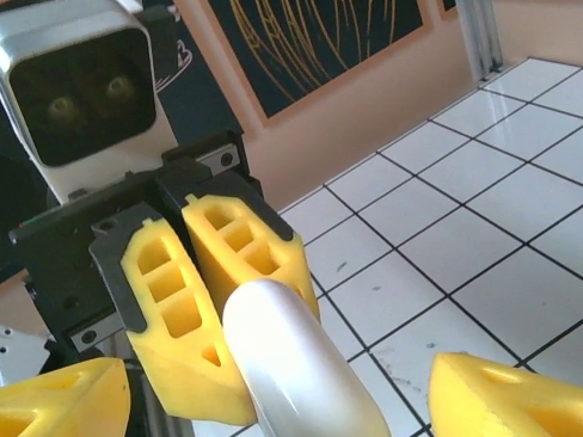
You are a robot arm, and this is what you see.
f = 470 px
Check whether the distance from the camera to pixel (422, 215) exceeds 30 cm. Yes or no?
Yes.
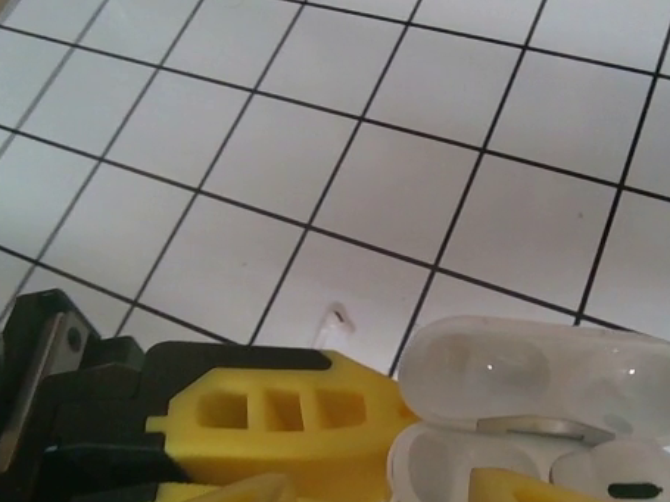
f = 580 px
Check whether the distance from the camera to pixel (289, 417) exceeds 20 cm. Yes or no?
No.
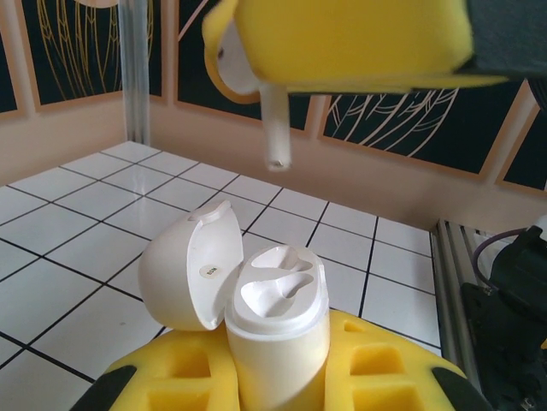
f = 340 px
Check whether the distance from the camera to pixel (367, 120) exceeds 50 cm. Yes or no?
Yes.
